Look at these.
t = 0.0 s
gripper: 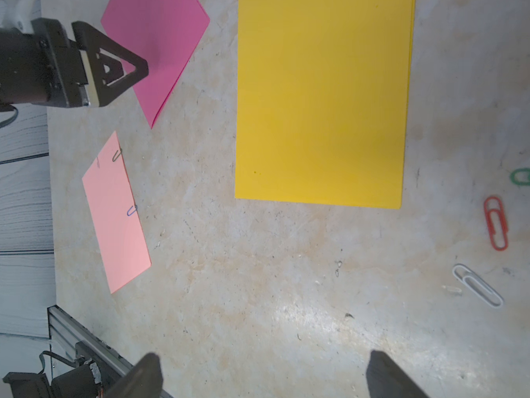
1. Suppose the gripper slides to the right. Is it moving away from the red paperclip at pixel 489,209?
no
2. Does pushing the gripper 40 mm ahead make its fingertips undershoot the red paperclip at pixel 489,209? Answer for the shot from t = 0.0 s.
yes
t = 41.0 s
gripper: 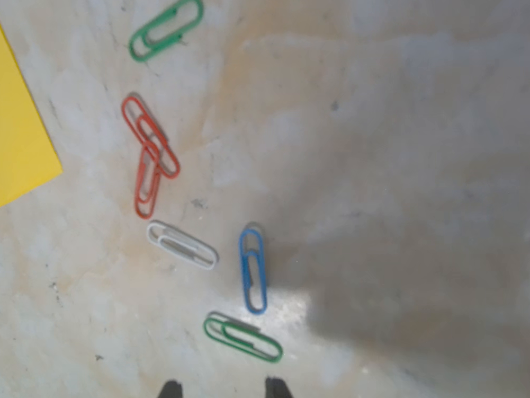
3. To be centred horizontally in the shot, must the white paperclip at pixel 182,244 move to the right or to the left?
right
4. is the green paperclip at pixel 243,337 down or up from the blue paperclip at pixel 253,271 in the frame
down
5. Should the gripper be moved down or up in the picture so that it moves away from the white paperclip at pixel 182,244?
down
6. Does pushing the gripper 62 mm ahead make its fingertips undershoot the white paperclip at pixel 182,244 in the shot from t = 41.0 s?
no
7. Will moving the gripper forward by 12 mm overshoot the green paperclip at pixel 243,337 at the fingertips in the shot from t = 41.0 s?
no
